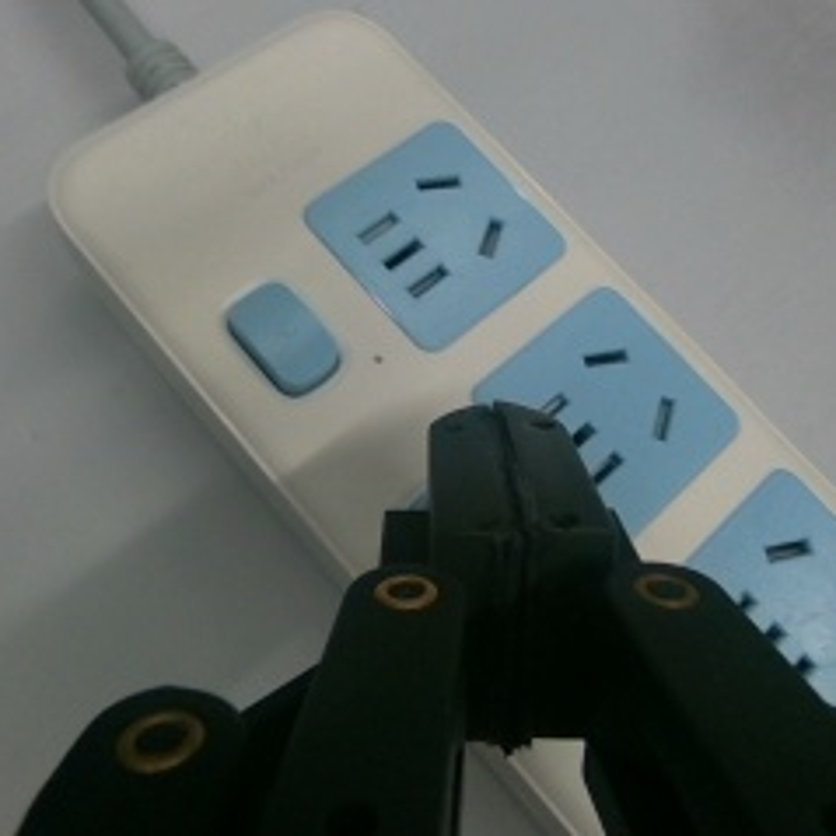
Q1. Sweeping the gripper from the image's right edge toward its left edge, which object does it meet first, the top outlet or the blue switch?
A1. The top outlet.

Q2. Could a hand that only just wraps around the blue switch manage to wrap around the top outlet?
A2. No.

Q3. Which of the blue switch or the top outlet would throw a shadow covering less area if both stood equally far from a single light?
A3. The blue switch.

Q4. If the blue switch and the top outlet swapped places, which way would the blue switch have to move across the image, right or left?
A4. Right.

